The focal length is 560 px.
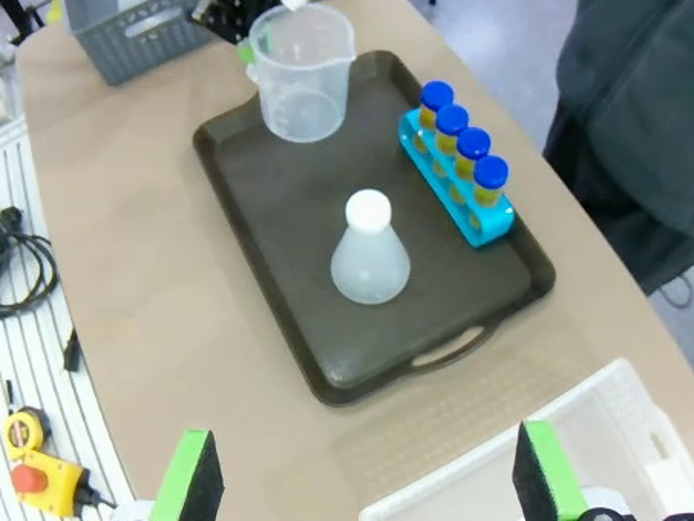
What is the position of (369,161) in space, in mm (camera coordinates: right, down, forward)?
(27, -119, 661)

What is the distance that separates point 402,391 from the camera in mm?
553

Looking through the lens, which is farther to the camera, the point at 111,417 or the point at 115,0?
the point at 115,0

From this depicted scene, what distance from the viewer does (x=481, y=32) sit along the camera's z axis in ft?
6.46

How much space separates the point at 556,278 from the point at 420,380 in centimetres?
17.9

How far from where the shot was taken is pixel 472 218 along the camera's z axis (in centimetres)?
58.3

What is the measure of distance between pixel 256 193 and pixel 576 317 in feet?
1.29

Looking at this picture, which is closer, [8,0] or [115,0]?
[115,0]

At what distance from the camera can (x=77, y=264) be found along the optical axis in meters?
0.64

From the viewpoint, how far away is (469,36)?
196.5 centimetres

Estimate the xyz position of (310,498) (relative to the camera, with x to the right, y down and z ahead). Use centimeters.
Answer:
(-3.7, 23.4, 51.4)

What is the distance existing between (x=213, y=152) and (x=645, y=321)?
0.56 meters

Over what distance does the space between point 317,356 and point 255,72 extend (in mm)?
289

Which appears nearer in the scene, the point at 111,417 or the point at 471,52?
the point at 111,417

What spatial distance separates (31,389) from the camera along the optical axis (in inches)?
28.03

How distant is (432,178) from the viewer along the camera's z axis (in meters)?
0.63

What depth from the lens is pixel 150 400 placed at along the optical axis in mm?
563

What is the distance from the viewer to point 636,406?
1.526ft

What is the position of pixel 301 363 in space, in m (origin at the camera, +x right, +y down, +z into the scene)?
(-0.046, 0.102, 0.542)

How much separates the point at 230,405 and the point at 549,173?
1.501 feet

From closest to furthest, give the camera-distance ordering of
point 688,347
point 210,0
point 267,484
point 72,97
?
point 210,0 → point 267,484 → point 72,97 → point 688,347

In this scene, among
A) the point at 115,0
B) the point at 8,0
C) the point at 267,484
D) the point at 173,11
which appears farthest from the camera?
the point at 8,0

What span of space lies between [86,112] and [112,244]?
9.28 inches
